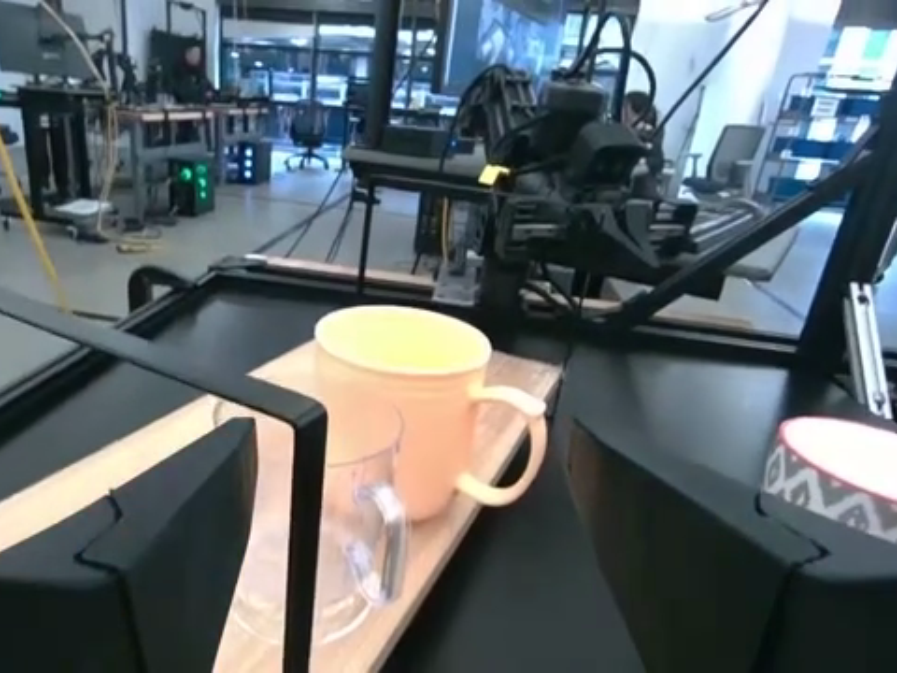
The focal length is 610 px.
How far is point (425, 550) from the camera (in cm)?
28.7
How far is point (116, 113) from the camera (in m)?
4.316
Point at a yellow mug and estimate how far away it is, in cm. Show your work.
Position in the image: (400, 337)
Edge pixels: (373, 306), (506, 503)
Span in pixels = sqrt((506 - 373)^2 + (503 - 306)^2) = 238 px
True span: about 12.0 cm
Depth = focal length * true span / span in pixels = 610 * 12.0 / 238 = 30.8 cm
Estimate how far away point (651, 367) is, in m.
0.643
